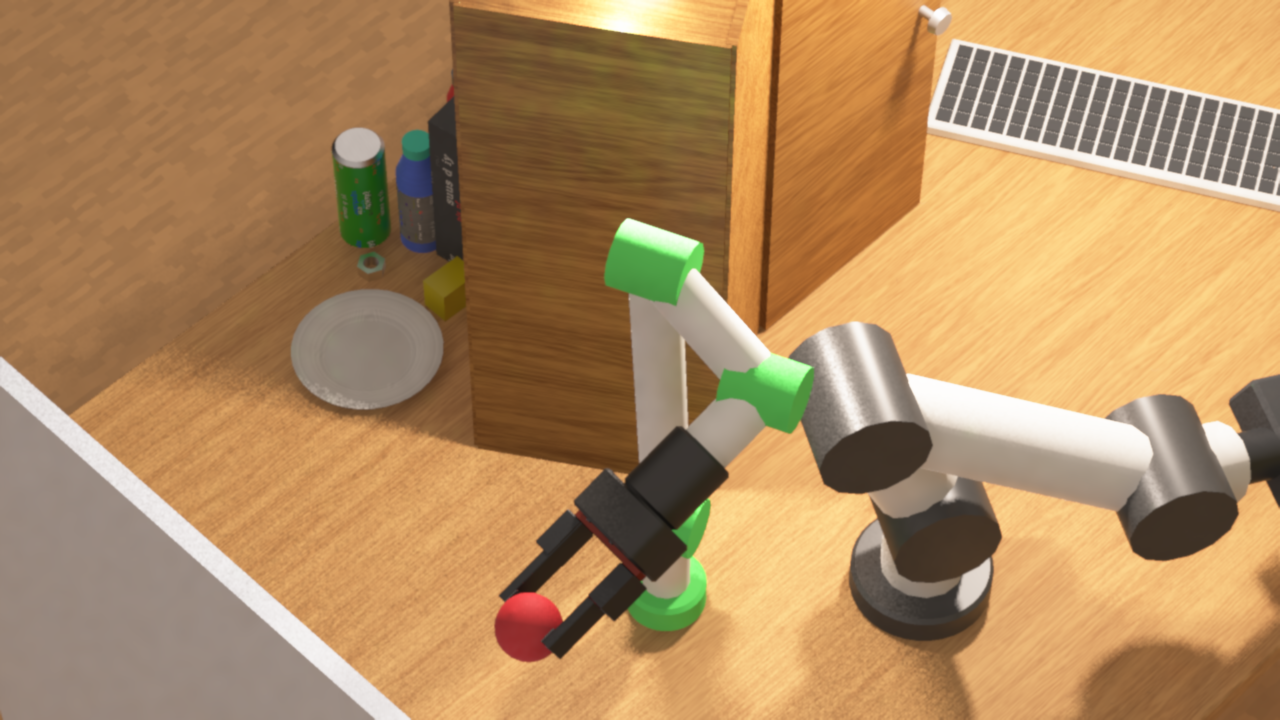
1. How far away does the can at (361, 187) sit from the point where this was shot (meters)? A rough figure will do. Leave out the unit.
3.5
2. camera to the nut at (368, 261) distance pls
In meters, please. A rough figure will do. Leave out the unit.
3.5
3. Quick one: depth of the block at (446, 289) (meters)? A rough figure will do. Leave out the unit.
3.5
